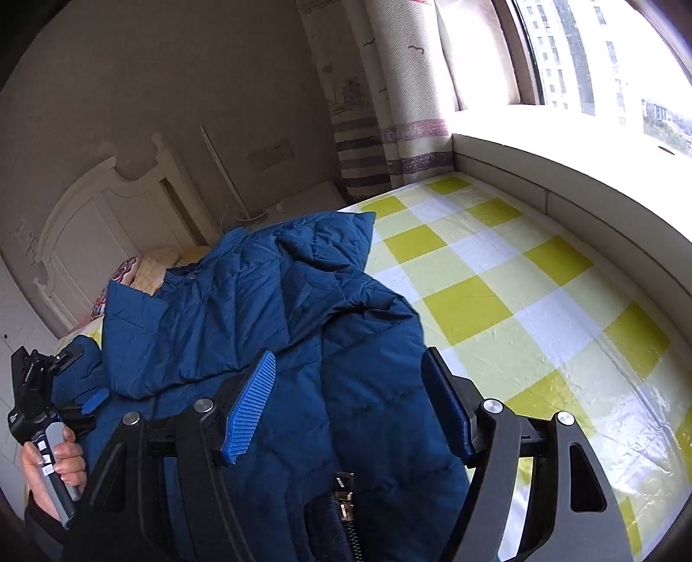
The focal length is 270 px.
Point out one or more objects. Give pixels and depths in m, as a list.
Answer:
- yellow-checked bed sheet (518, 302): 0.177 m
- blue quilted jacket (259, 311): 0.225 m

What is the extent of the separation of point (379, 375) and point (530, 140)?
0.338 meters

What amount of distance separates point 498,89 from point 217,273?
772mm

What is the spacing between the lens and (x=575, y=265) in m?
0.176

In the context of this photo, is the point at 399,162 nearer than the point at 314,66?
Yes

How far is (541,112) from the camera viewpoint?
0.376m

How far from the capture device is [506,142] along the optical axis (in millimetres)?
255

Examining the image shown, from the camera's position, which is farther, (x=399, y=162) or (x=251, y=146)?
(x=251, y=146)

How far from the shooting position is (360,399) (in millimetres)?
134

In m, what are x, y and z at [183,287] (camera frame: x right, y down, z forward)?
(-0.243, -0.001, 0.340)

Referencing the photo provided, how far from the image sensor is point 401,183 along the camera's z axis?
434 mm

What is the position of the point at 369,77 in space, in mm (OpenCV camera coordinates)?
(33, -332, 324)

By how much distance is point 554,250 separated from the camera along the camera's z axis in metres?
0.198

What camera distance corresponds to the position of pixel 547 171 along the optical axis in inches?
7.89

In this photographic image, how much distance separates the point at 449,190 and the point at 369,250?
166 mm

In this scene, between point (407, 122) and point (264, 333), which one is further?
point (407, 122)

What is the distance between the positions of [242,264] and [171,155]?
89.3 centimetres

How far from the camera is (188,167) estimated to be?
85.2cm
